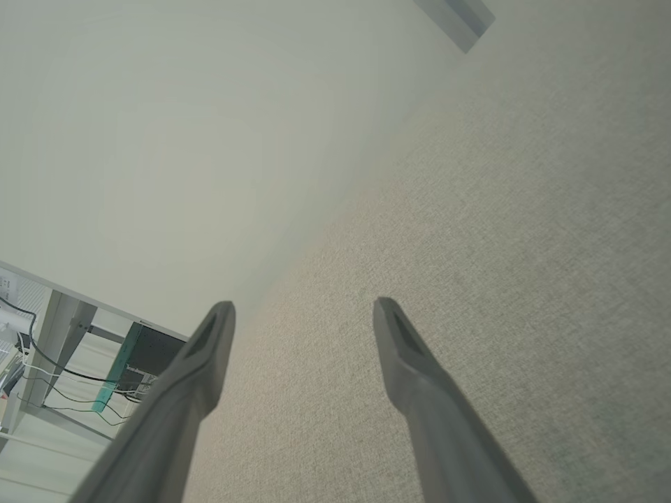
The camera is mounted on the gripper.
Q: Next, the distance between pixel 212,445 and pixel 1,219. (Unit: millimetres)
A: About 747 millimetres, straight-line.
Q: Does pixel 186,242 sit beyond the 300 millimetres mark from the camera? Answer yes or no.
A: yes
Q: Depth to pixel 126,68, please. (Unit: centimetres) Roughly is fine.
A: Maybe 58 centimetres.
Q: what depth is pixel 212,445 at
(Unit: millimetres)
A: Around 375 millimetres.
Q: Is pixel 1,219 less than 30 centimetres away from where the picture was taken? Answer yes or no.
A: no
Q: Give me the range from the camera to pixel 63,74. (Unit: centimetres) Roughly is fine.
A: About 57 centimetres.
